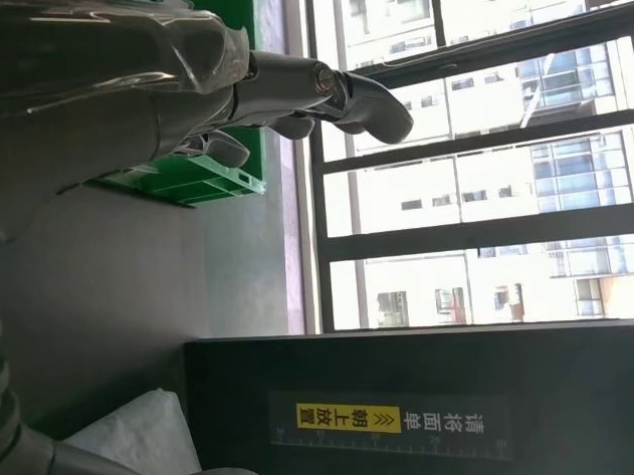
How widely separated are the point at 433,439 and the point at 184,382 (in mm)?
229

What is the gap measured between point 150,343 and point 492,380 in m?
0.27

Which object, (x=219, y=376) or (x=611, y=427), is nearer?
(x=611, y=427)

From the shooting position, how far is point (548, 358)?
0.960 ft

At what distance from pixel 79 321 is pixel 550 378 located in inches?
12.65

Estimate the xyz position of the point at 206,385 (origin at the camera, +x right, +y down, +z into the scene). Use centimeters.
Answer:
(-10.1, 13.4, 39.1)

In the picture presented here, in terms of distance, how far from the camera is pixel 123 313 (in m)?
0.34

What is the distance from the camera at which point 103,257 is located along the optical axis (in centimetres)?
32.7

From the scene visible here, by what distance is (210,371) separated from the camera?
1.285 feet

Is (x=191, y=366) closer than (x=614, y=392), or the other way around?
(x=614, y=392)

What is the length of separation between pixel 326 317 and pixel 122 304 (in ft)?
8.25

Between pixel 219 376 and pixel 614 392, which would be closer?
pixel 614 392

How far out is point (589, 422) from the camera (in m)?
0.28

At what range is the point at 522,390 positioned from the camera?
0.972ft

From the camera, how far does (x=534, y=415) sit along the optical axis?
0.29 meters

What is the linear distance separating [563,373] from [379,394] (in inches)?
4.93

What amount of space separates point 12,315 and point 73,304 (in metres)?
0.05

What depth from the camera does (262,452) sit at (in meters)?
0.36

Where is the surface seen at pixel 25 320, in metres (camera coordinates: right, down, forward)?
(-0.176, 0.050, 0.253)

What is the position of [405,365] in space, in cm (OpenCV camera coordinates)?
(6.5, 9.5, 32.6)

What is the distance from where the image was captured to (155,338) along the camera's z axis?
0.38 m
